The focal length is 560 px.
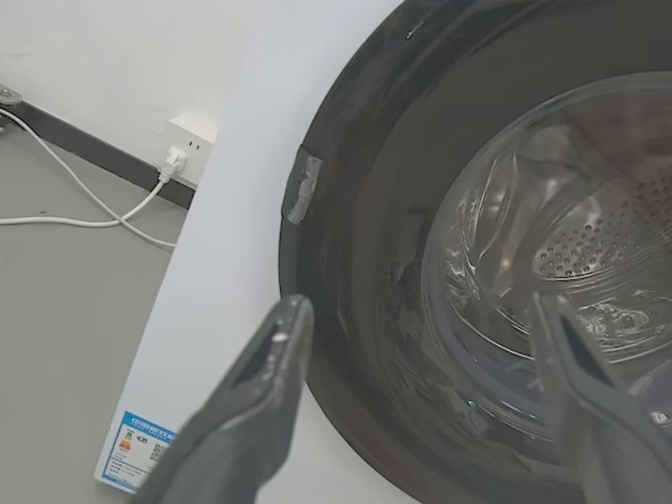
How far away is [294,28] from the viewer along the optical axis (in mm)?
373

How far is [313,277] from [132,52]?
2.778ft

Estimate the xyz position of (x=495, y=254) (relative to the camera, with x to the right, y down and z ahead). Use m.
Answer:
(0.134, 0.002, 0.458)

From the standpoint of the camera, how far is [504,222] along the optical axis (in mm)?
442

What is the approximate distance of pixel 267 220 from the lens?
1.444 feet

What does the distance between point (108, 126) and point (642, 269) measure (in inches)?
41.42

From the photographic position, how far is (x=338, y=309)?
430 mm

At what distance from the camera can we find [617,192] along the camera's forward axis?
414mm

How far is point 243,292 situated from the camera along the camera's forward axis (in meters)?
0.478

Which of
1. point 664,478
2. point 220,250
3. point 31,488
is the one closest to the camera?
point 664,478

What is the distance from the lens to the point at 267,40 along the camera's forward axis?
1.247ft

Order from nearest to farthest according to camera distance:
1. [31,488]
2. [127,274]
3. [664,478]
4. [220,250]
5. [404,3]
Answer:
[664,478] → [404,3] → [220,250] → [31,488] → [127,274]

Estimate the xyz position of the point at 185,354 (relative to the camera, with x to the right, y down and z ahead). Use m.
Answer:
(-0.132, 0.092, 0.525)

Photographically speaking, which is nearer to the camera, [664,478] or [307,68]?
[664,478]

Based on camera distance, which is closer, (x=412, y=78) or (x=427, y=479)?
(x=412, y=78)

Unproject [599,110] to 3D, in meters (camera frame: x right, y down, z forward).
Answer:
(0.185, -0.102, 0.372)

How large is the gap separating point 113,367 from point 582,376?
842 mm

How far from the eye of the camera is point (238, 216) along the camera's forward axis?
446mm

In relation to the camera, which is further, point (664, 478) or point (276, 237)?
point (276, 237)

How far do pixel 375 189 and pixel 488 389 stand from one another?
0.694ft

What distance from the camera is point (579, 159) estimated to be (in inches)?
15.95

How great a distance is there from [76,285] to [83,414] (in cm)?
25.6

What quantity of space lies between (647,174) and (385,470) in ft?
1.088
